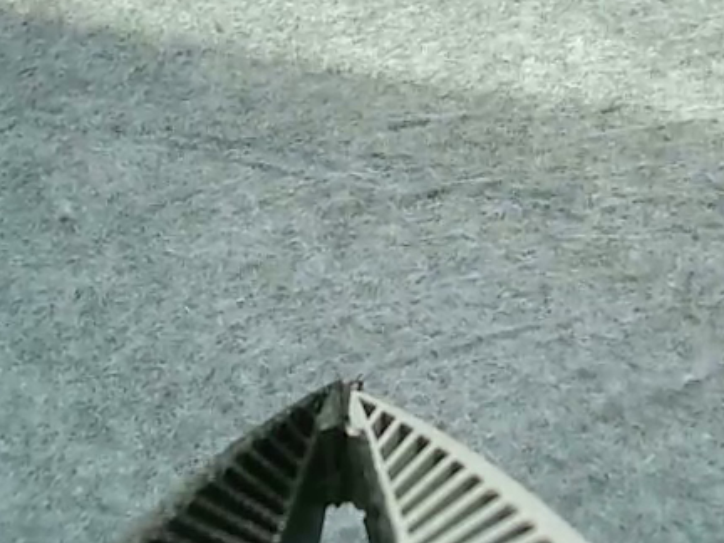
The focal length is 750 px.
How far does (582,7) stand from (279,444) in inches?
7.29

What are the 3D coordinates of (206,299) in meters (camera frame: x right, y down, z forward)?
(-0.043, 0.008, 0.211)

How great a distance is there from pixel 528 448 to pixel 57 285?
138 mm

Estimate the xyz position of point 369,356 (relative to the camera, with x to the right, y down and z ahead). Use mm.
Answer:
(2, 22, 197)

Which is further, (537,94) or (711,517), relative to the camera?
(537,94)

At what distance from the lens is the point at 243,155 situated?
9.09 inches

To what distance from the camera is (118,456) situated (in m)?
0.194

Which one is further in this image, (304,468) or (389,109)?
(389,109)

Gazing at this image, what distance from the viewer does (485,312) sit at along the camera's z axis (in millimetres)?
198

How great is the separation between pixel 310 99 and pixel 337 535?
0.428ft

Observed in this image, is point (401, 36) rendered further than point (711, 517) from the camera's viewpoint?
Yes

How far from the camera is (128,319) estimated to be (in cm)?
21.2

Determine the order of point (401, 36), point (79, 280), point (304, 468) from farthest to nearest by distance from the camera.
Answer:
point (401, 36) > point (79, 280) > point (304, 468)

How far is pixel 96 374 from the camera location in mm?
205

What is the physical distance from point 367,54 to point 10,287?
5.02 inches

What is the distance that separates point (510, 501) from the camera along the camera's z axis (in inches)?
3.75

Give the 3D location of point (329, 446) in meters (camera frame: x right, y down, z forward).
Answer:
(-0.005, 0.028, 0.120)

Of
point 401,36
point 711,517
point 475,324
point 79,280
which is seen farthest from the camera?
point 401,36

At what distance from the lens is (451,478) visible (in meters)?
0.102

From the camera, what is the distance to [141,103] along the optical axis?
245 millimetres

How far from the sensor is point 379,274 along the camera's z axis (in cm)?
20.7

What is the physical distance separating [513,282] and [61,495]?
12.8cm

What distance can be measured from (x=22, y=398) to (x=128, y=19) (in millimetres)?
132
